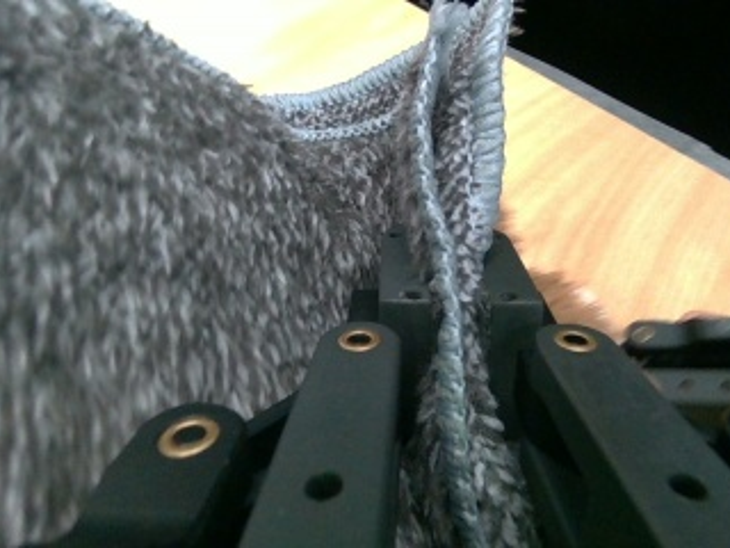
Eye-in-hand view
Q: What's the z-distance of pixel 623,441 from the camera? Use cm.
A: 5.4cm
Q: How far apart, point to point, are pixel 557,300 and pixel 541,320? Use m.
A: 0.176m
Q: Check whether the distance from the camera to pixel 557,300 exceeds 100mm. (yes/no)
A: yes
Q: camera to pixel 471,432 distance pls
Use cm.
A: 7.9cm
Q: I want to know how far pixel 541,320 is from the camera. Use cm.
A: 8.4cm
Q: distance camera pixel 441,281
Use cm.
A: 9.1cm
